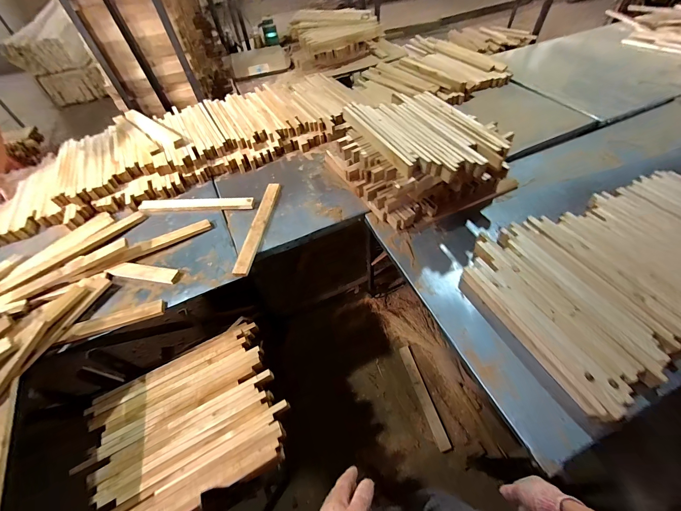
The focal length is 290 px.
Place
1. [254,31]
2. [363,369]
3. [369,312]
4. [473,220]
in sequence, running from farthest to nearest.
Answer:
[254,31] > [369,312] > [363,369] > [473,220]

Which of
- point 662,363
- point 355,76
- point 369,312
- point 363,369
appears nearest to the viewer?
point 662,363

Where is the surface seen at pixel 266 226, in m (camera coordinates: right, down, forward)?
(-0.289, -0.114, 1.126)

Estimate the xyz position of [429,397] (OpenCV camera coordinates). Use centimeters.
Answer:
(40.7, 64.8, 131.4)

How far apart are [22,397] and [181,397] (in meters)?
0.391

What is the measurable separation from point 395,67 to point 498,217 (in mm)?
1237

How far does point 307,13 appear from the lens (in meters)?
2.006

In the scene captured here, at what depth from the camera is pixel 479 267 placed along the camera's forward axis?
930mm

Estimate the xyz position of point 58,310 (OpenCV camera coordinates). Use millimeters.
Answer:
(-840, 164, 857)

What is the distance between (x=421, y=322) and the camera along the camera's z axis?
4.711 ft

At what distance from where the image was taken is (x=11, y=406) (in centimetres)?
71.7

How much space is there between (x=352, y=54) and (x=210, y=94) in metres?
1.024

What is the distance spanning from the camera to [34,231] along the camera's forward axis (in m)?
1.167

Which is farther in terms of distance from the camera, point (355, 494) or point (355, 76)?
point (355, 76)

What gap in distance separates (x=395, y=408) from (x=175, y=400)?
903 mm

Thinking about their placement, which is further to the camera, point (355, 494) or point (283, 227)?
point (283, 227)

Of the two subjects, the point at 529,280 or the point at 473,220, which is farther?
the point at 473,220

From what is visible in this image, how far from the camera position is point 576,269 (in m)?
0.895

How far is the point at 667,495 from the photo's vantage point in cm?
115.6

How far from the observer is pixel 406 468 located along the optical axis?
3.948 feet

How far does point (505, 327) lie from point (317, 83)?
5.197 ft

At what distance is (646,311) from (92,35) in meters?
2.642

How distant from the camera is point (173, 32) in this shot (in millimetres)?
1588
